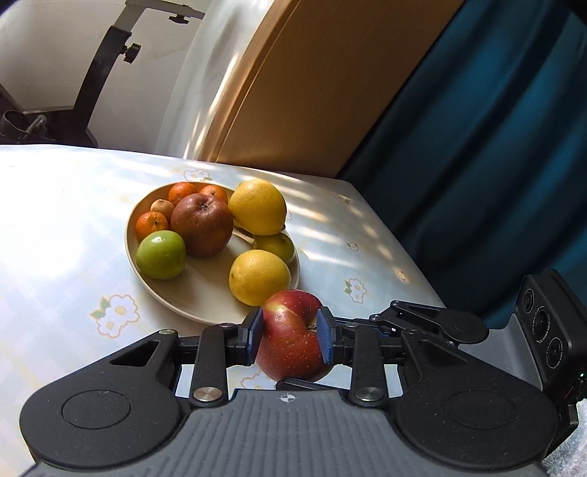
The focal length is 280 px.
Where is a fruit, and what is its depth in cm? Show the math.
Location: (257, 274)
Edges: (231, 291), (281, 260)
Apparent span = √((281 - 231)² + (291 - 260)²) = 59 px
True span ≈ 5.7 cm
Distance = focal length × true span / apparent span = 280 × 5.7 / 59 = 27.1 cm
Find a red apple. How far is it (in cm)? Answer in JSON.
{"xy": [288, 350], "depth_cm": 14.9}
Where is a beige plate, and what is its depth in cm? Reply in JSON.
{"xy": [200, 295], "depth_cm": 25.8}
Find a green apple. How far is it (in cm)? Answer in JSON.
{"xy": [161, 250], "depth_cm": 22.3}
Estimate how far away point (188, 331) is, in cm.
23.1
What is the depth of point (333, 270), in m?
0.39
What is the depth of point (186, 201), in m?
0.26
